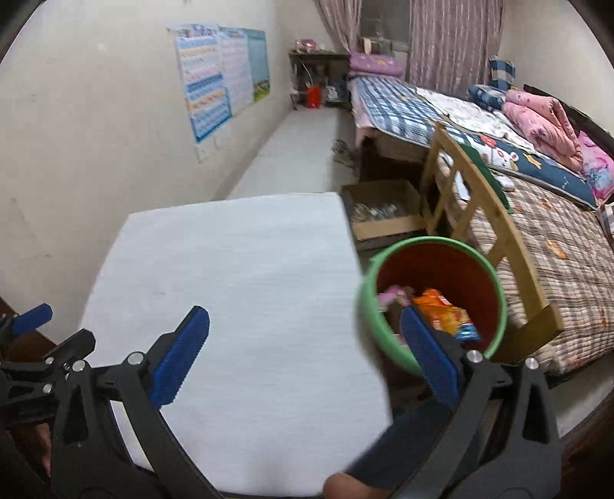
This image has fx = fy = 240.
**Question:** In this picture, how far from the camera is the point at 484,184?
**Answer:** 0.42 m

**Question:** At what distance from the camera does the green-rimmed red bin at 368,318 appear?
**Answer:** 0.29 m

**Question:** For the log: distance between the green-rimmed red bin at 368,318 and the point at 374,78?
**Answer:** 2.34 m

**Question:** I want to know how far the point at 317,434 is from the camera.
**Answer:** 0.21 m

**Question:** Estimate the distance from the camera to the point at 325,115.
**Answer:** 2.30 m

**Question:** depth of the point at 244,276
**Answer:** 0.37 m

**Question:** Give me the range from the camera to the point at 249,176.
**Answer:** 1.45 m

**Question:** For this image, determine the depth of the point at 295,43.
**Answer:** 2.12 m

